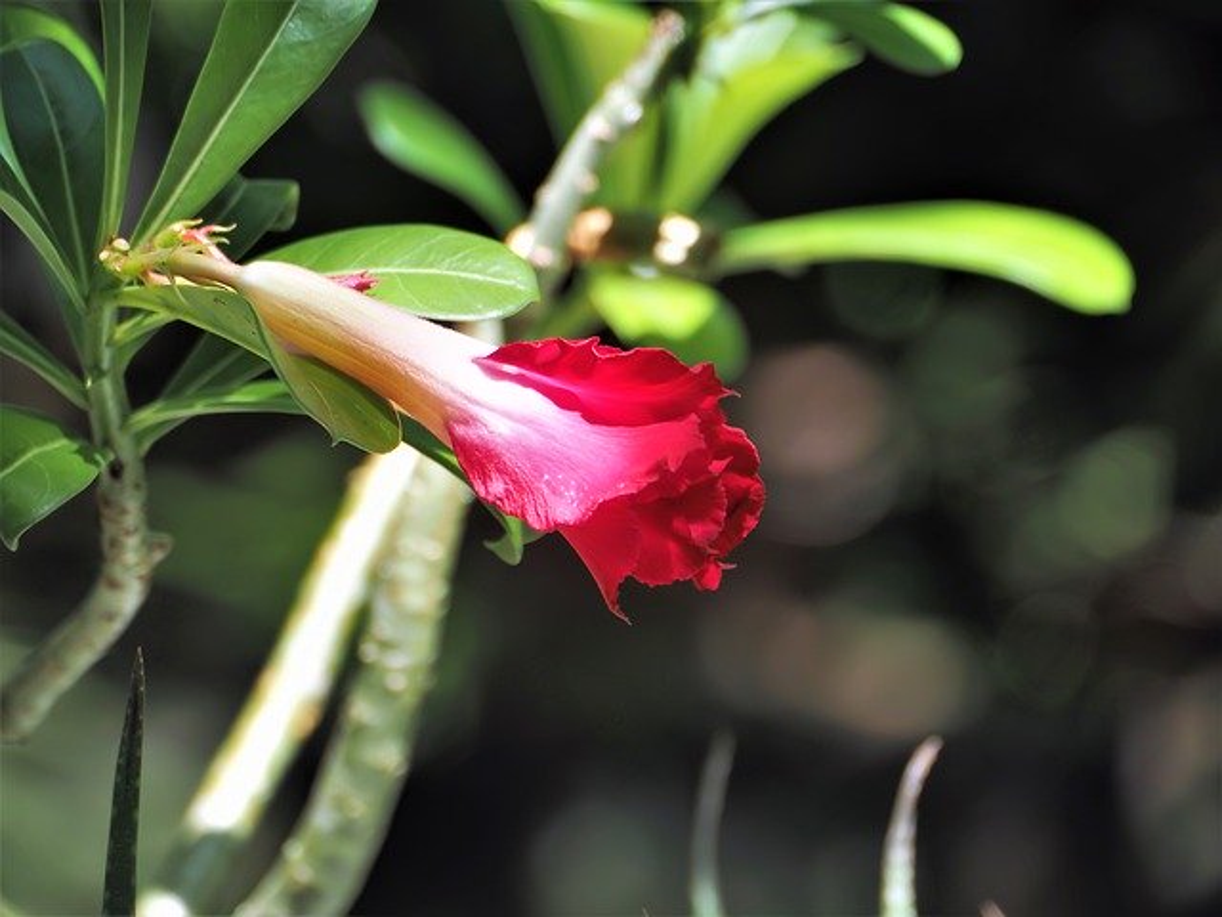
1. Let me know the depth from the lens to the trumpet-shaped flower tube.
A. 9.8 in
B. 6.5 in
A. 9.8 in
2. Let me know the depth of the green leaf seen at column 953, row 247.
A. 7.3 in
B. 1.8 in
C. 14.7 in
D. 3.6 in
C. 14.7 in
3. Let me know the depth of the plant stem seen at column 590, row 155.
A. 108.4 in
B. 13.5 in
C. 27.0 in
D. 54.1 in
B. 13.5 in
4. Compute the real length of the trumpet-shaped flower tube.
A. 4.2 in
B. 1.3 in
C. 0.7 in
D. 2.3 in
D. 2.3 in
